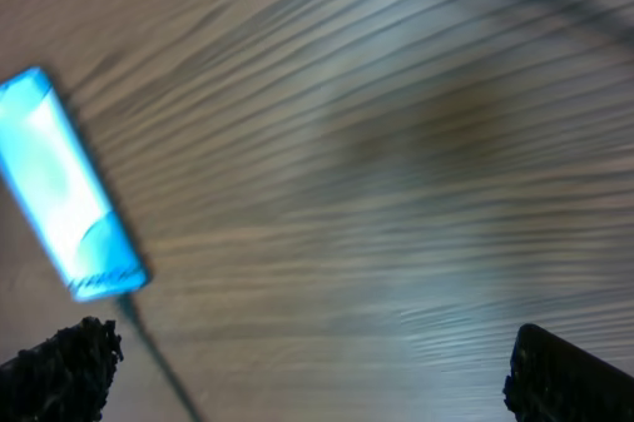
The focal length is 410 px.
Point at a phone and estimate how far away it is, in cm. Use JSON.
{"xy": [55, 185], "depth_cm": 27.3}
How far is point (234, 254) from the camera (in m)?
0.261
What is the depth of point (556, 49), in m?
0.177
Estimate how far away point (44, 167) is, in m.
0.270
